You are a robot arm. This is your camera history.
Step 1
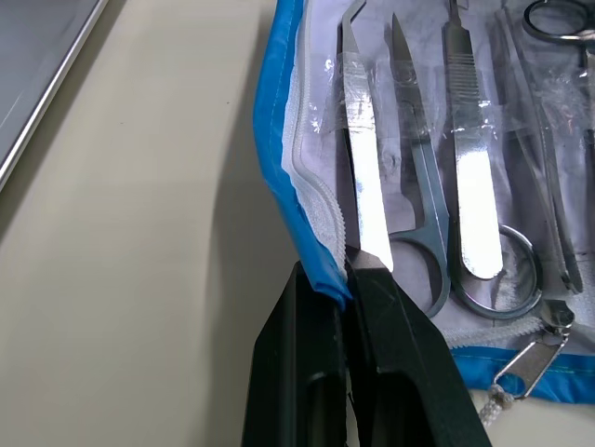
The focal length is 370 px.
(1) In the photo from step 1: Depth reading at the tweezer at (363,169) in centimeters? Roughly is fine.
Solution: 11 centimetres.
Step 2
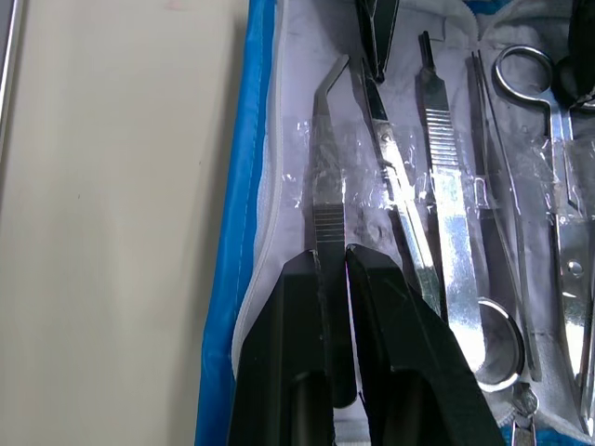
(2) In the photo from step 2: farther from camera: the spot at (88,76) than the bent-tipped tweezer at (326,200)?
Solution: Yep.
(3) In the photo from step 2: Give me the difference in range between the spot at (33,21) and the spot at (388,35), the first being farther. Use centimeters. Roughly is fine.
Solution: 4 centimetres.
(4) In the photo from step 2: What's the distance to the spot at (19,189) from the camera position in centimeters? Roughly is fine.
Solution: 14 centimetres.
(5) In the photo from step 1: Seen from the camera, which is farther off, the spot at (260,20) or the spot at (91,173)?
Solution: The spot at (260,20).
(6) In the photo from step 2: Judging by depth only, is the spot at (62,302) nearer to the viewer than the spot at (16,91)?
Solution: Yep.
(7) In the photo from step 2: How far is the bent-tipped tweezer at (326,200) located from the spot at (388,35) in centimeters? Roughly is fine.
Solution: 6 centimetres.
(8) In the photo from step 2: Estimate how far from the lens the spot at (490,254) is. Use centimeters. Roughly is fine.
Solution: 11 centimetres.
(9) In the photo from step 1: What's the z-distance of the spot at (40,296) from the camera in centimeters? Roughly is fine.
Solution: 12 centimetres.
